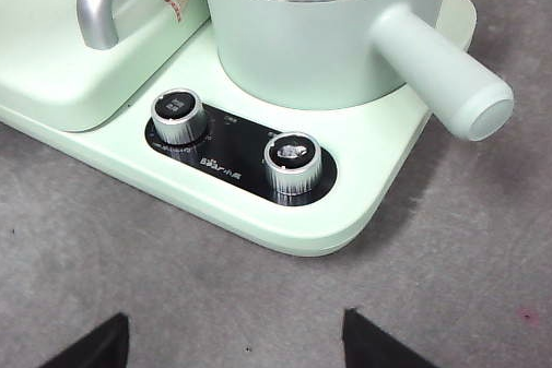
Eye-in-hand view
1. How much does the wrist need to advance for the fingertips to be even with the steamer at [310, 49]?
19.4 cm
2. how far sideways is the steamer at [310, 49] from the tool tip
right: 4.4 cm
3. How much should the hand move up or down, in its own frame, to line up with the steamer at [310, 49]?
up: 5.6 cm
